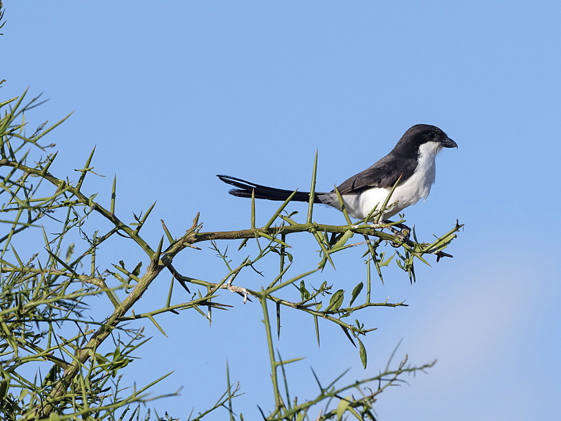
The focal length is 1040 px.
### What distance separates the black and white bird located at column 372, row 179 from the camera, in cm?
109.2 cm

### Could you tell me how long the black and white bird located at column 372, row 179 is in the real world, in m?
0.245 m

